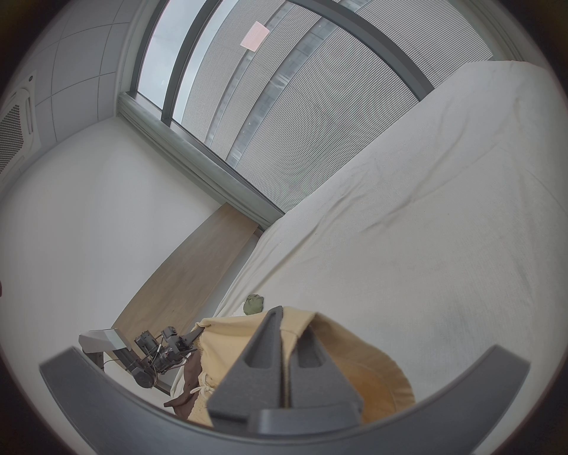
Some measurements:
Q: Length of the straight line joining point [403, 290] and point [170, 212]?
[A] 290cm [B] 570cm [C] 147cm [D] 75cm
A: [C]
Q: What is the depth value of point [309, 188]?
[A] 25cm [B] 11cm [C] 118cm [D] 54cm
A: [C]
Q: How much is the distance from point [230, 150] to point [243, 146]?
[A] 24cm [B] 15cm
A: [B]
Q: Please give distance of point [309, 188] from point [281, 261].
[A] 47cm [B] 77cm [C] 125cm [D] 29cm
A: [B]
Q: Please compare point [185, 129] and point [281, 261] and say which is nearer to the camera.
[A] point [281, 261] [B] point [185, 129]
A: [A]
